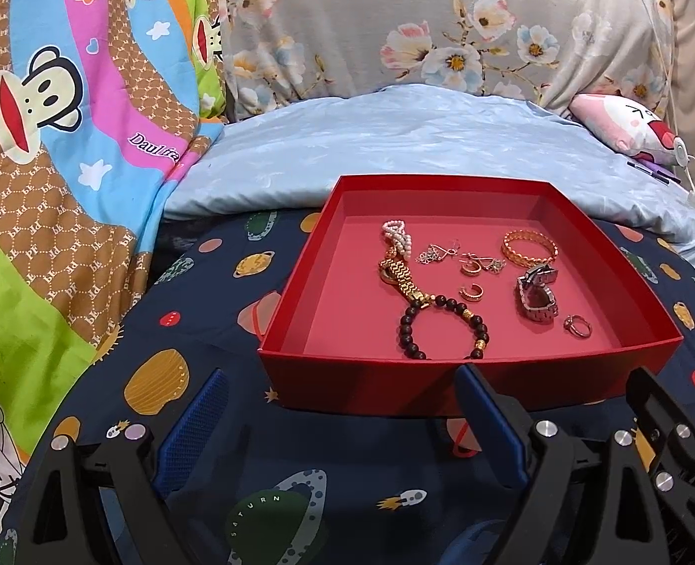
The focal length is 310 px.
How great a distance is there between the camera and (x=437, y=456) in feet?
0.418

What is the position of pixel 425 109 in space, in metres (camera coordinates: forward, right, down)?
(0.777, 0.231, -0.505)

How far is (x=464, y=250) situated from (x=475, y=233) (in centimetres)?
3.7

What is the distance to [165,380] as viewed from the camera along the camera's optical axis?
175 mm

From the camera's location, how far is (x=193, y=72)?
55.6cm

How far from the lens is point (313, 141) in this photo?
0.493 m

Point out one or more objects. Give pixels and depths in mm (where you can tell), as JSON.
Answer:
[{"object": "beaded bracelet", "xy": [444, 327]}, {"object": "small silver charms", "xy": [439, 254], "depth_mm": 262}]

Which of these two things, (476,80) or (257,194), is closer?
(257,194)

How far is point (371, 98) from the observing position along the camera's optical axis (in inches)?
35.04

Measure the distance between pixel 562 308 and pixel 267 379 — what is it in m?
0.218

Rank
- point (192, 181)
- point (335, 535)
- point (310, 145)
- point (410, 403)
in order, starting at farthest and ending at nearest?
point (310, 145)
point (192, 181)
point (410, 403)
point (335, 535)

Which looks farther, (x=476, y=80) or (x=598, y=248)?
(x=476, y=80)

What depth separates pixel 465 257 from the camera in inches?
10.12

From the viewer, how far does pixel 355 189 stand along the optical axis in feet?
1.036

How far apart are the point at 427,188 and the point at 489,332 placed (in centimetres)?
17.7

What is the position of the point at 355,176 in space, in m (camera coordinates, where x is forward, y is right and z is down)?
(0.308, 0.009, -0.111)

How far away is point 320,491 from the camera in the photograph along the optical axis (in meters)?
0.118

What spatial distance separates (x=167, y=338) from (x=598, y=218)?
0.488 m
